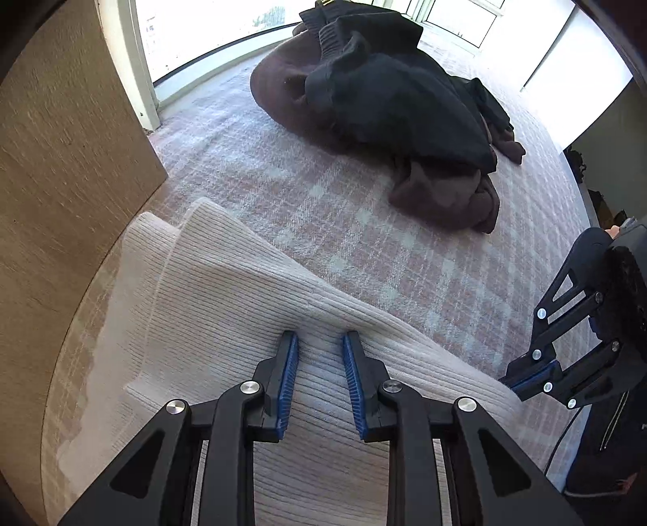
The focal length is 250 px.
Input: How far is point <372, 295> from me, looking through this camera? Answer in centimetres. Reply in plain English.
Output: Roughly 17.5 cm.
Input: Is the camera closer to point <218, 240> than to point <145, 193>? Return a boolean.
Output: True
Input: Compute the depth of point <333, 231> in camera coordinates. Answer in centimetres. Reply in plain English.
Output: That's 19.2 cm.
